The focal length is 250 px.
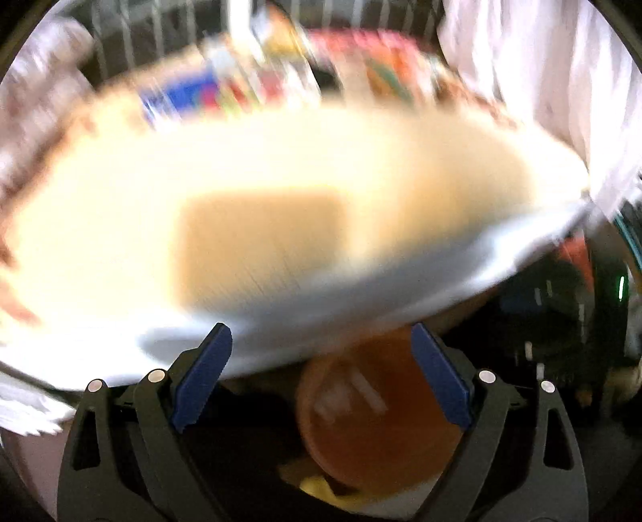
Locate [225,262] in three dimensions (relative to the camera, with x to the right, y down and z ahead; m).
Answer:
(-0.048, 0.001, 0.115)

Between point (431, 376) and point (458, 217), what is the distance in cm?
11.4

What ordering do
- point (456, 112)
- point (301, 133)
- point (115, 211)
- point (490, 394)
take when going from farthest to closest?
point (456, 112) → point (301, 133) → point (115, 211) → point (490, 394)

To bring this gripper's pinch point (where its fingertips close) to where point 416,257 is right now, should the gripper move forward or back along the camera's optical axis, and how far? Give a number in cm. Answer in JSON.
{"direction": "forward", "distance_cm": 2.8}

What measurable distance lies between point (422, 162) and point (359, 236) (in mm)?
72

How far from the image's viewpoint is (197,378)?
0.246ft

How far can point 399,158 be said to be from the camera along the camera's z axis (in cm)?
14.6

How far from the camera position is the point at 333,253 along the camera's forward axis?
13.4 centimetres

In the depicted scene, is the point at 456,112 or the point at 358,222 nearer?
the point at 358,222

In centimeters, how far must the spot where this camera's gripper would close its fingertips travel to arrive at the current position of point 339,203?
6.6

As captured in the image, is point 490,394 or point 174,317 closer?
point 490,394

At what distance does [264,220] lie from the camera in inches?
4.71

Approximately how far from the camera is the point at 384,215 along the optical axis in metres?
0.14

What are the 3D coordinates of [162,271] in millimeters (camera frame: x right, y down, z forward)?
(-83, 5, 108)

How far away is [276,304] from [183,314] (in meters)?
0.05

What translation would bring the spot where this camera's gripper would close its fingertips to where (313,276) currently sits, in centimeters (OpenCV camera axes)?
(-0.5, -2.6, 0.5)

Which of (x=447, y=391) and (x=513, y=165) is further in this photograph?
(x=513, y=165)

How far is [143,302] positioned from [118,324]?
0.089 feet

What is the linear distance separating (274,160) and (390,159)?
0.07 m

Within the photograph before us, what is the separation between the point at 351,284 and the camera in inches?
5.96

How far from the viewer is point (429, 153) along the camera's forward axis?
154mm

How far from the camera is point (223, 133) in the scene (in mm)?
154

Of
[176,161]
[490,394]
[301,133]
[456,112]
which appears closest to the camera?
[490,394]

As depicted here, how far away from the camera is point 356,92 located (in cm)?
23.8

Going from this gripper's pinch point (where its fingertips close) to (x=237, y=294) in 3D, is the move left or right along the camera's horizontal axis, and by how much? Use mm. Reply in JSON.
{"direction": "left", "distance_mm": 45}

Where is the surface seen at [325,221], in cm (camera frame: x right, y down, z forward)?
(0.1, -2.1, 12.7)

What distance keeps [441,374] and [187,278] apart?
12.4 cm
